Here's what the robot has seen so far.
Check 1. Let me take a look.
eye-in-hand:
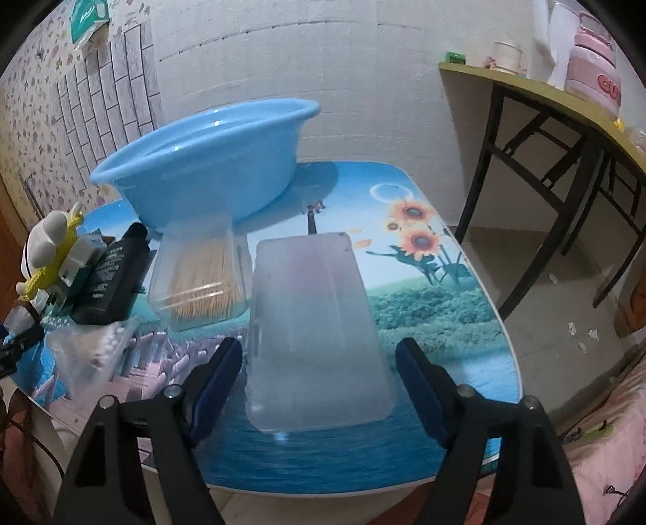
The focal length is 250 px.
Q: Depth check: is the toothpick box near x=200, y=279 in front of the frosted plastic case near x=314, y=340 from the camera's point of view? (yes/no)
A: no
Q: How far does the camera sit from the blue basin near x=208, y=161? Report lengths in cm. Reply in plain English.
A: 15.3 centimeters from the camera.
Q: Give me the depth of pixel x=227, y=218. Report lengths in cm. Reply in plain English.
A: About 18.4 centimeters.
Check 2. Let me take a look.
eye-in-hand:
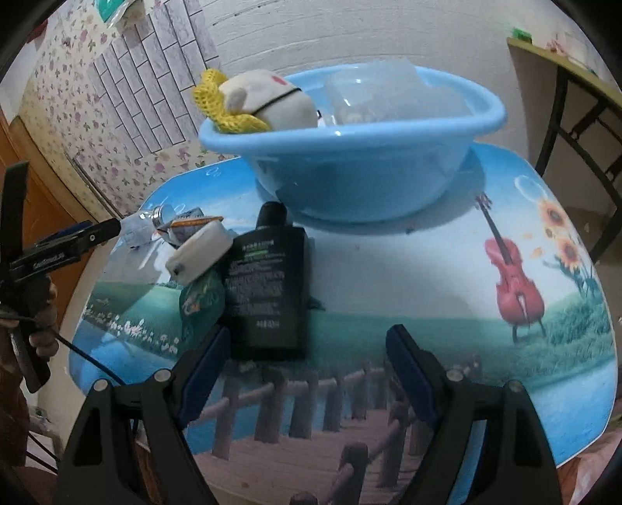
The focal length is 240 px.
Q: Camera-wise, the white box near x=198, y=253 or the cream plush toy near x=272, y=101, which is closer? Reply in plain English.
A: The cream plush toy is closer.
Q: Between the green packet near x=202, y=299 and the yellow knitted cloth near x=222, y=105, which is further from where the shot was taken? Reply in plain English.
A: Looks like the green packet.
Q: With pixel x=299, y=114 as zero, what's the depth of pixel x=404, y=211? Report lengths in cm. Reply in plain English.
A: Roughly 3.1 centimeters.
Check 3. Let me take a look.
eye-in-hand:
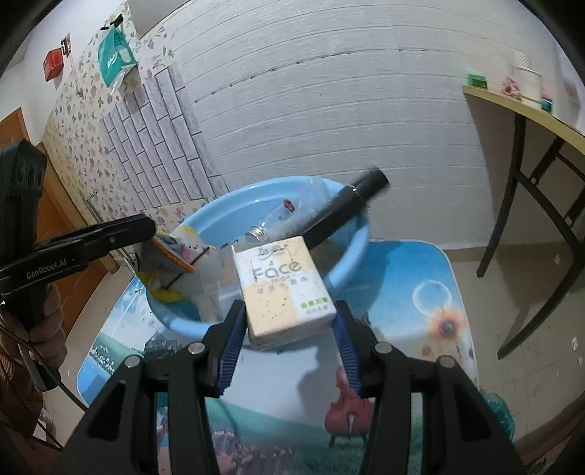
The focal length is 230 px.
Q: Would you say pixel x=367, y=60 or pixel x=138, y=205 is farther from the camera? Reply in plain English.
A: The farther one is pixel x=138, y=205.
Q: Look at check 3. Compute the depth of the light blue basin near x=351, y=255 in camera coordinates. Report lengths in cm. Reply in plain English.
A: That's 16.3 centimeters.
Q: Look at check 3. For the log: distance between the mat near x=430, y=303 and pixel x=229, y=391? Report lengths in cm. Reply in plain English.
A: roughly 23.3 centimeters
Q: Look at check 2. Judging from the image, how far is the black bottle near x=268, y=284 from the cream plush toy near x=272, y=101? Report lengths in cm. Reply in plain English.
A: Straight line: 10.8 centimeters.
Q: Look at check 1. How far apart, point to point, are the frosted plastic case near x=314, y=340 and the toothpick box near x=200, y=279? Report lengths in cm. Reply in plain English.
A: I get 7.8 centimeters.
